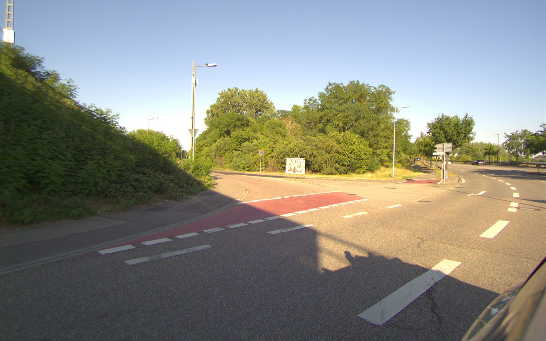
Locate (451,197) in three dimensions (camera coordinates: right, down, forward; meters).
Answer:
(8.92, 1.42, 13.80)

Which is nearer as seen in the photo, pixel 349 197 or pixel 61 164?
pixel 61 164

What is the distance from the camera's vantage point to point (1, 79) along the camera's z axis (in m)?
9.73

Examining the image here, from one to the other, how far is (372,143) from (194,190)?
3581 cm

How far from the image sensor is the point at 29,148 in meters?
7.40

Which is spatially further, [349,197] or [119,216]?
[349,197]

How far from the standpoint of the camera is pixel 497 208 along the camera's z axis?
33.9ft

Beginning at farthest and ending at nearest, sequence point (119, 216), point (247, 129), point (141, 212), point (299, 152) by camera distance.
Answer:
1. point (247, 129)
2. point (299, 152)
3. point (141, 212)
4. point (119, 216)

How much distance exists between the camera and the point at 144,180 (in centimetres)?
1050

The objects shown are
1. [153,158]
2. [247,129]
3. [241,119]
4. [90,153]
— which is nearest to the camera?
[90,153]

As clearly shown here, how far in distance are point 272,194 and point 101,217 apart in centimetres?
738

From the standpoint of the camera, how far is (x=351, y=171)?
36.5m

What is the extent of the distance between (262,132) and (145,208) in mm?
43426

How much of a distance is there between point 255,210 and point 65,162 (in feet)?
18.0

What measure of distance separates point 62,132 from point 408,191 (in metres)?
16.8

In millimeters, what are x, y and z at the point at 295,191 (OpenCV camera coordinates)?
(1382, 1234, 14790)

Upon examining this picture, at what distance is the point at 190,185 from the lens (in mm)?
12693

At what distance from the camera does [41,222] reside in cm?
639

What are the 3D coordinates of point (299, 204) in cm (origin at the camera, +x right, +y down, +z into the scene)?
(113, 133, 1046)

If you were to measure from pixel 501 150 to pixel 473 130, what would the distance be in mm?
58371

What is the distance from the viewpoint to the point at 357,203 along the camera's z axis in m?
11.0

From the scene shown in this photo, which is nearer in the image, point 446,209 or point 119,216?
point 119,216

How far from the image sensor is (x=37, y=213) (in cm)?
654
